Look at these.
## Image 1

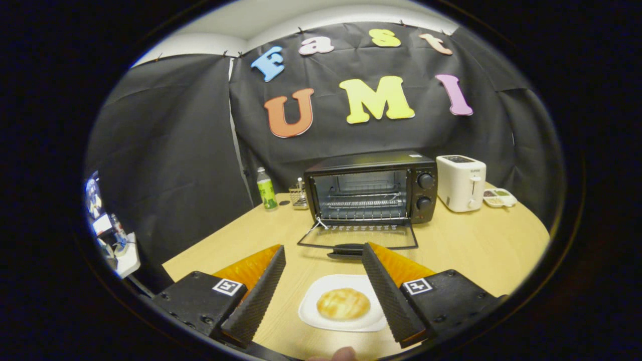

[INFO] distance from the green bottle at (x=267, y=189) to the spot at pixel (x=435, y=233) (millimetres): 600
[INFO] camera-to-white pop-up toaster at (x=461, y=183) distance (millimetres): 338
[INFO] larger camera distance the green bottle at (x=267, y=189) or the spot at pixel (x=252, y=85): spot at pixel (x=252, y=85)
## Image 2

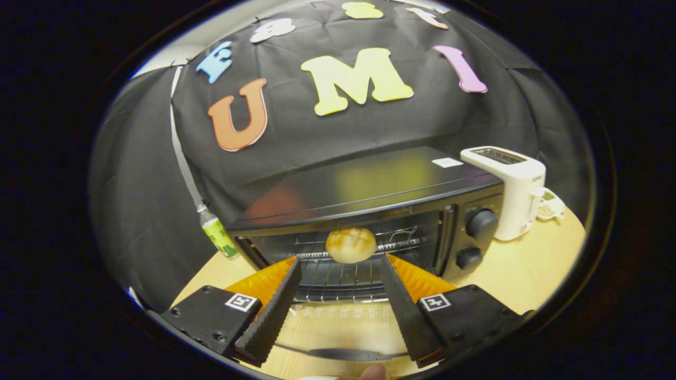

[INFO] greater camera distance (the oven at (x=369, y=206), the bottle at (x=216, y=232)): bottle
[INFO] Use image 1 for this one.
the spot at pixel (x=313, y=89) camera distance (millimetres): 768
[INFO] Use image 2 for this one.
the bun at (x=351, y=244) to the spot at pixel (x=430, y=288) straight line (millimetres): 141
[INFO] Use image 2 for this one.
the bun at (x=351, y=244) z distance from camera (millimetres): 212
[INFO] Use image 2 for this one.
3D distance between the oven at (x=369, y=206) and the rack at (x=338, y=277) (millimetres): 190
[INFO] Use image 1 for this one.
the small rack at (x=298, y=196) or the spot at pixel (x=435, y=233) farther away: small rack at (x=298, y=196)
